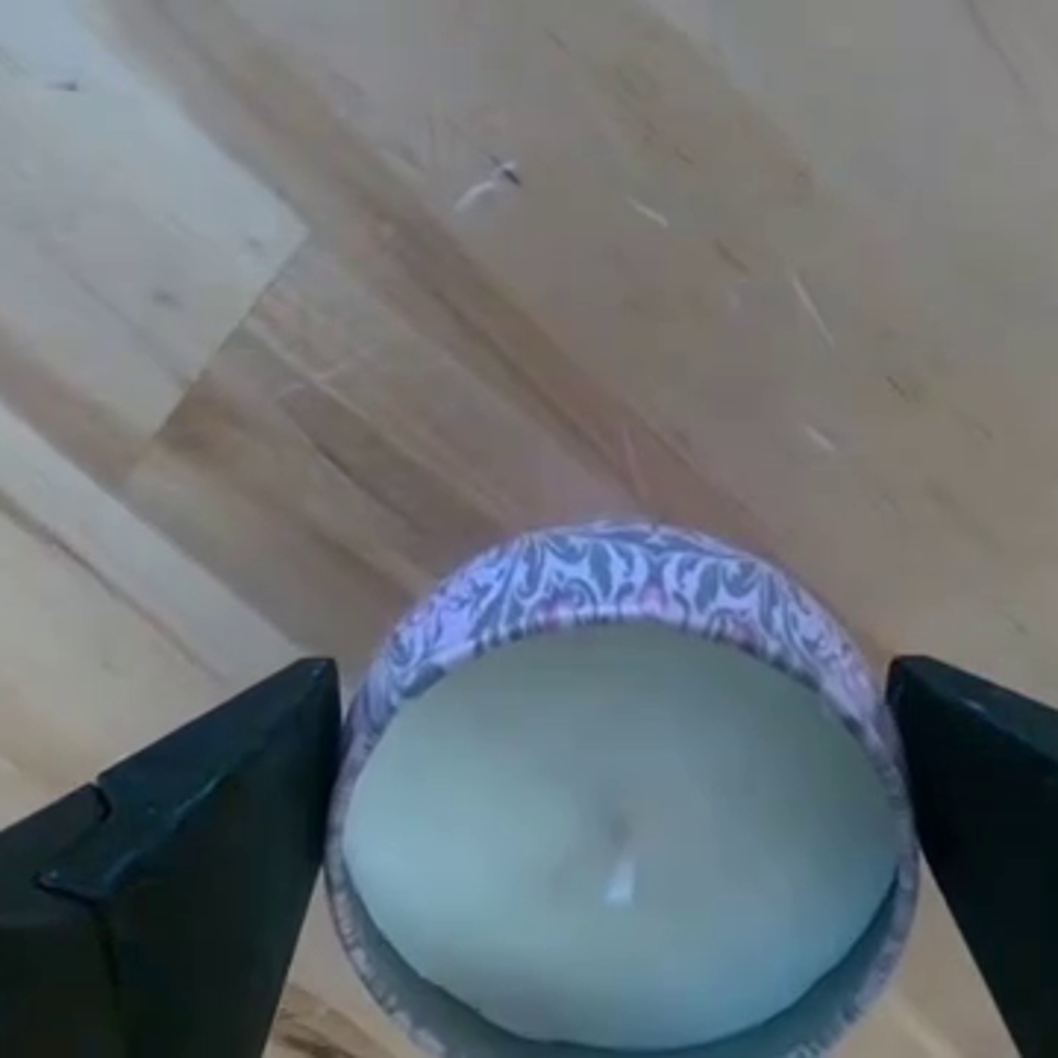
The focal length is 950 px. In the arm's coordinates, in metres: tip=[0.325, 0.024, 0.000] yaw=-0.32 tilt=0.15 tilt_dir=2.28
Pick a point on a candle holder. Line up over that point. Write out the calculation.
Candle holder: pixel (618, 574)
Going straight down, the gripper lands at: (633, 690)
Error right in the image ~ -0.001 m
Error up in the image ~ 0.020 m
Image right, in the arm's axes = (cos(yaw), sin(yaw)) = (cos(-0.32), sin(-0.32)) = (0.949, -0.315)
Image up, in the arm's axes = (-sin(yaw), cos(yaw)) = (0.315, 0.949)
Move = error right * image right + error up * image up = -0.001 * (0.949, -0.315) + 0.020 * (0.315, 0.949) = (0.005, 0.019) m
New position = tip + move = (0.325, 0.024) + (0.005, 0.019) = (0.330, 0.043) m
Length of the move = sqrt(0.005**2 + 0.019**2) = 0.01965 m
Lined up before moving (within 0.02 m)? 0.01965 < 0.02, so yes
